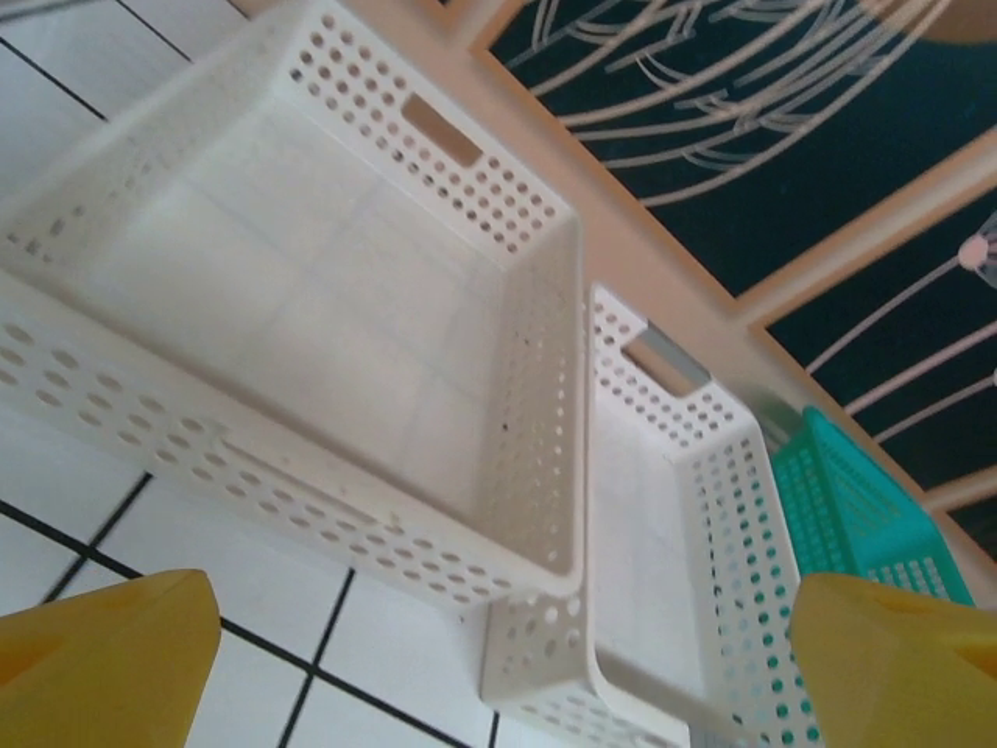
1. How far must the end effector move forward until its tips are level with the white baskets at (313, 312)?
270 mm.
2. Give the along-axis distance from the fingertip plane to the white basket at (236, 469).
126 mm along the approach axis.
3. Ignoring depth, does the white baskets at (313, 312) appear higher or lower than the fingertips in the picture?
In the picture, the white baskets at (313, 312) appears higher than the fingertips.
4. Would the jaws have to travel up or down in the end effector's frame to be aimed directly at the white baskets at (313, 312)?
Move down.
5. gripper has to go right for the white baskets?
no
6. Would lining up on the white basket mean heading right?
no
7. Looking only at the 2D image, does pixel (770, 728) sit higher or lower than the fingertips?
Pixel (770, 728) is lower in the 2D image.
